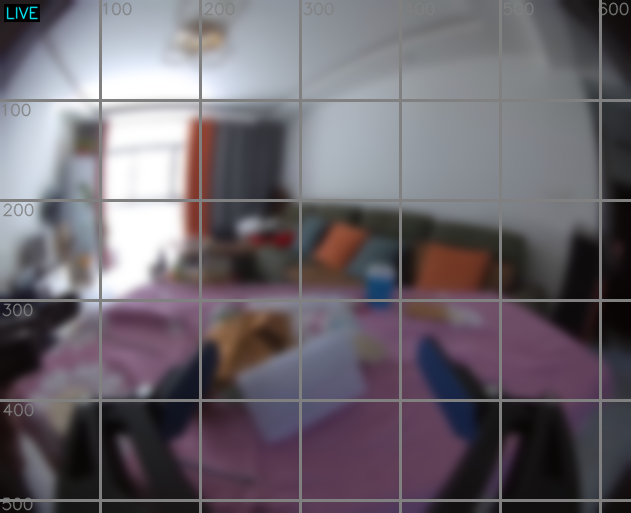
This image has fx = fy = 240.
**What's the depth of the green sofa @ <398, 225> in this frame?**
69.4 inches

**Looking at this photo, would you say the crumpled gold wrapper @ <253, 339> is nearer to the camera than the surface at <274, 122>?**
Yes

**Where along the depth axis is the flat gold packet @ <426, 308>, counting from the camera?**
16.9 inches

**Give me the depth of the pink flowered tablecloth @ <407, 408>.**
8.2 inches

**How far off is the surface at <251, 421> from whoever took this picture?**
7.4 inches

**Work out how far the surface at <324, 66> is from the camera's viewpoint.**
72.0 inches

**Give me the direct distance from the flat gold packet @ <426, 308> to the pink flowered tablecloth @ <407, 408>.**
10.2 inches

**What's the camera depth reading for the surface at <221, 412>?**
7.5 inches

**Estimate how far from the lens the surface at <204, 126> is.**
114.4 inches

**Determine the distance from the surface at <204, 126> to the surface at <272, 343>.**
154.9 inches

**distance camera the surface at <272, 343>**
9.0 inches

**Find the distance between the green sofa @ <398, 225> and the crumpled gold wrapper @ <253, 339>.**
68.7 inches

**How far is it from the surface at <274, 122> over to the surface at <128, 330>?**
163.1 inches

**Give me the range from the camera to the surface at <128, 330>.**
11.3 inches

